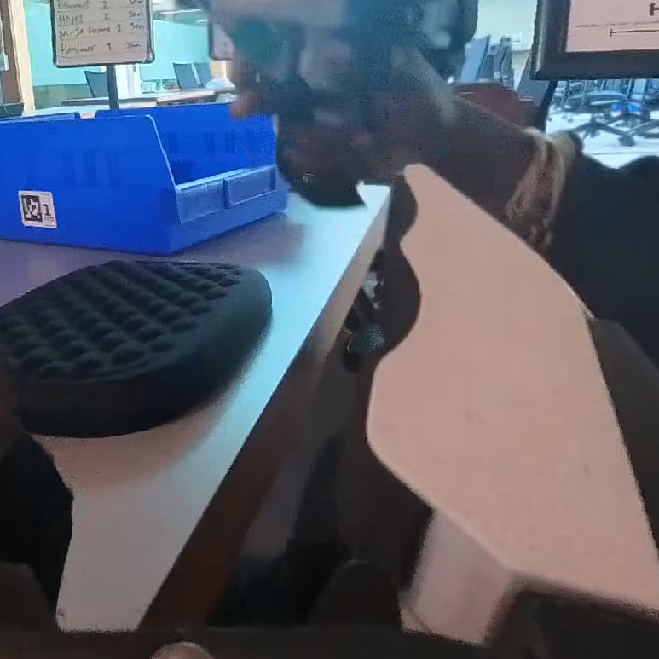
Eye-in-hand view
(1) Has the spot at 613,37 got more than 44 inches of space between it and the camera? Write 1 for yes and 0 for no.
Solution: 0
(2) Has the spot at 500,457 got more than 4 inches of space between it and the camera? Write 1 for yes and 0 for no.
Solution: 0
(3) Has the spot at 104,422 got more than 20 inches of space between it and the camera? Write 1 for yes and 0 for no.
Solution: 0
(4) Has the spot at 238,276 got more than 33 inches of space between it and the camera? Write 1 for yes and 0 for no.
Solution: 0
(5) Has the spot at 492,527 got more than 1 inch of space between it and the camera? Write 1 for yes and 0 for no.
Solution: 1
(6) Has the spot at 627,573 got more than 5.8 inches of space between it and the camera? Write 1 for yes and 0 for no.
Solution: 0
